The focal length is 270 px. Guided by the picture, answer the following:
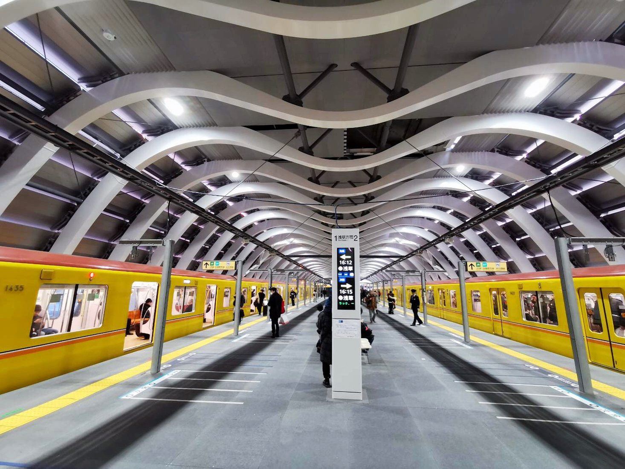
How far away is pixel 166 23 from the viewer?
20.8ft

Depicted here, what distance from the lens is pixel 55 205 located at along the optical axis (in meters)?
12.0

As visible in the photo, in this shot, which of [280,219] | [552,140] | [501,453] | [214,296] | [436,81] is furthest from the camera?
[280,219]

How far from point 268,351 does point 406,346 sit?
4931mm

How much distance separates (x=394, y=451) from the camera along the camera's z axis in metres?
3.44

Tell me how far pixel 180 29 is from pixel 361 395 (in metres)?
9.09

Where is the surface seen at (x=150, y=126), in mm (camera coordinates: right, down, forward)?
(-6672, -4428, 11141)

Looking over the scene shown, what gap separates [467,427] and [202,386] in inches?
192

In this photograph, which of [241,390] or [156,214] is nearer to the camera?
[241,390]

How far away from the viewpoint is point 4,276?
16.7 ft

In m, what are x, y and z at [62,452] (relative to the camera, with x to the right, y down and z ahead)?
(-3.10, 2.70, 3.35)

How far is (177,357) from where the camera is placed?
7.82 metres

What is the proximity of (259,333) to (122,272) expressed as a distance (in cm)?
630

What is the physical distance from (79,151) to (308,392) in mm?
6903

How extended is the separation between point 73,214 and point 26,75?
6.37 metres

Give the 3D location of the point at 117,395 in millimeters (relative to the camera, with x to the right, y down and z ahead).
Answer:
(-3657, 3025, 5078)

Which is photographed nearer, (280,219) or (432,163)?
(432,163)

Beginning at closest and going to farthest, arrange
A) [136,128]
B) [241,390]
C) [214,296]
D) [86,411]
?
[86,411]
[241,390]
[136,128]
[214,296]

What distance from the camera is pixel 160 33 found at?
261 inches

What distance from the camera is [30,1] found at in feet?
15.8

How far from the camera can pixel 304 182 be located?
1401 centimetres

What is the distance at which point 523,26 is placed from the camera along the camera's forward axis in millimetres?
6434

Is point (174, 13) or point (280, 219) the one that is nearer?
point (174, 13)
